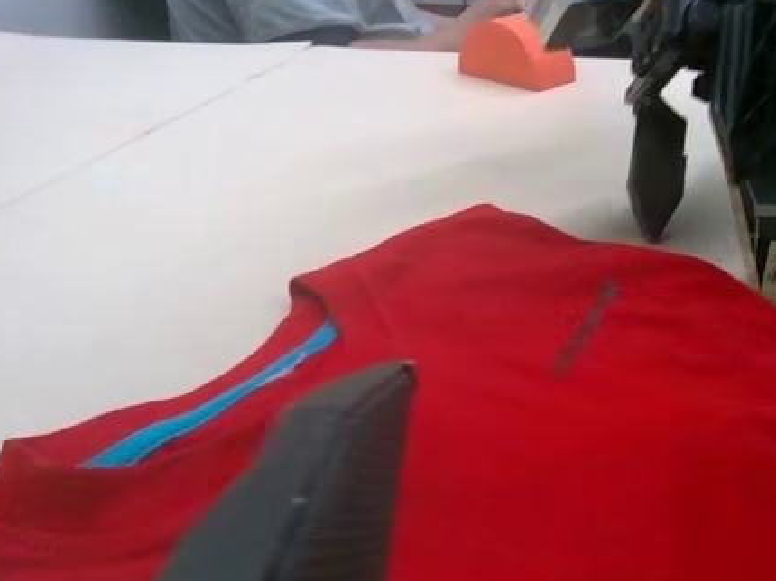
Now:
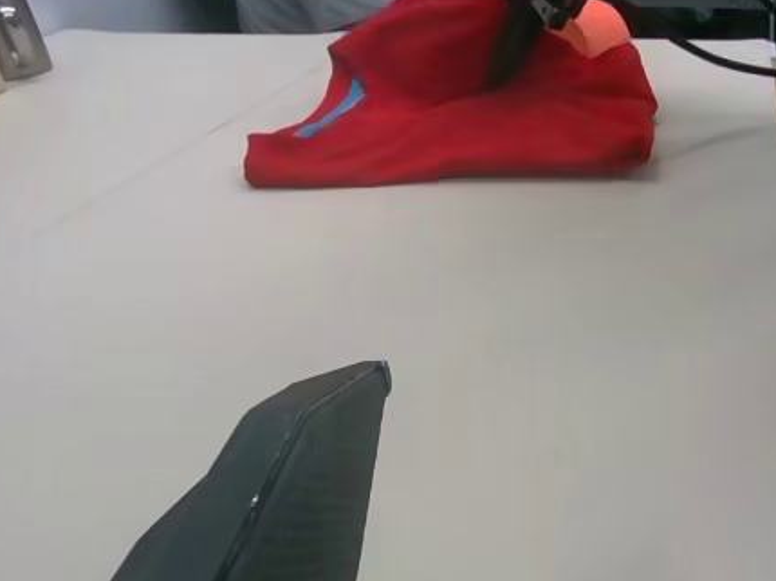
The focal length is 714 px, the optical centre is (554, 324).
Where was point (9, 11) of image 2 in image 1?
out of view
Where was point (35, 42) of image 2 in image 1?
out of view
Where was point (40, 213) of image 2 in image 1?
out of view
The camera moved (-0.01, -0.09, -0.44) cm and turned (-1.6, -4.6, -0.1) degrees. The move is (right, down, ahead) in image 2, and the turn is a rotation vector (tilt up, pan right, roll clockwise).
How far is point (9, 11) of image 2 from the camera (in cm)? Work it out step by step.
Match in image 1: out of view, so can't triangulate
Depth by eye ≈ 58.3 cm
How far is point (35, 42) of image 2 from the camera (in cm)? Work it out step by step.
Match in image 1: out of view, so can't triangulate
Depth by eye ≈ 62.7 cm
